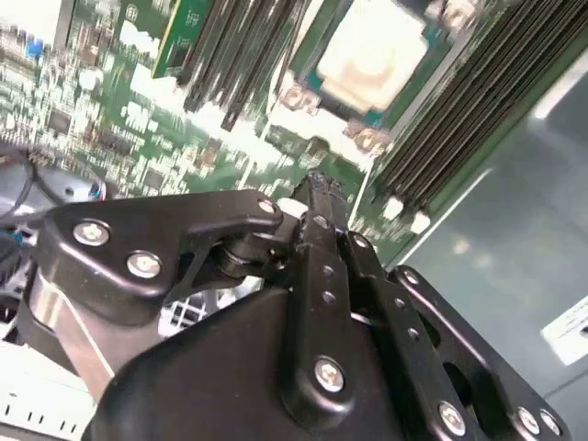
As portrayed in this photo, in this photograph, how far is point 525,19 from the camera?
17.2 cm

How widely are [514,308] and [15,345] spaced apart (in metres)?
0.247

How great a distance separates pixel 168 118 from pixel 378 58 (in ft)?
0.379

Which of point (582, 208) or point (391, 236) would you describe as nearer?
point (582, 208)

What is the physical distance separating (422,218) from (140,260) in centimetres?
18.0

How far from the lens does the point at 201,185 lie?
0.223 m

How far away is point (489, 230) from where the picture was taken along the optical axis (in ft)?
0.616

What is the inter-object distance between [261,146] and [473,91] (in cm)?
11.7

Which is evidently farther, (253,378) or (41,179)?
(41,179)

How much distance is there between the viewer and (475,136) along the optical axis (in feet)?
0.660

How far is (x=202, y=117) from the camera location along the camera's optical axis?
183mm

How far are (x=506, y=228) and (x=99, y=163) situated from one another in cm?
22.6

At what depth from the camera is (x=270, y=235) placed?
109mm

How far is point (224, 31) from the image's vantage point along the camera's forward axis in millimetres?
175

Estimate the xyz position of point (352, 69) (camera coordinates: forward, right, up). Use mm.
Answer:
(178, 30, 73)

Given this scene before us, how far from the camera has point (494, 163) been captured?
0.669 feet

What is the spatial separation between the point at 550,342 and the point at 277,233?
11.2 centimetres

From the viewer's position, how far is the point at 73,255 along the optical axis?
0.063 meters

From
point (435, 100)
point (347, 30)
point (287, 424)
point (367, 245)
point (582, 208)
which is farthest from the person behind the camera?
point (435, 100)

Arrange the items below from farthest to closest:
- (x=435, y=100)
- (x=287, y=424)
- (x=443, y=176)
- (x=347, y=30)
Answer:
1. (x=443, y=176)
2. (x=435, y=100)
3. (x=347, y=30)
4. (x=287, y=424)

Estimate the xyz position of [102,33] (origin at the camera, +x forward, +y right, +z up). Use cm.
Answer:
(17.8, -9.4, 9.2)

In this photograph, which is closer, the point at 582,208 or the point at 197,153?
the point at 582,208

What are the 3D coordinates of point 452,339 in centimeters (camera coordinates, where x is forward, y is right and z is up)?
(10.0, 4.4, -3.3)
